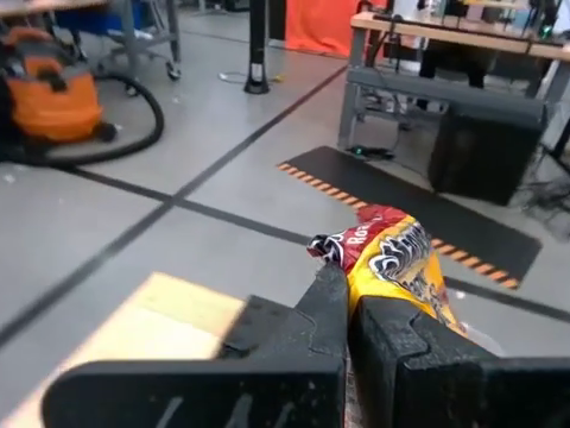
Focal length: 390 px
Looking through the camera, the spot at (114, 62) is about 325.1cm away.
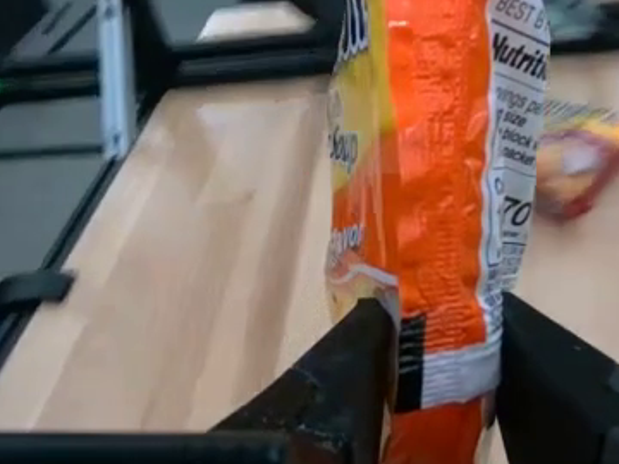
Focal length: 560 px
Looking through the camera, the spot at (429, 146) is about 7.7cm away.
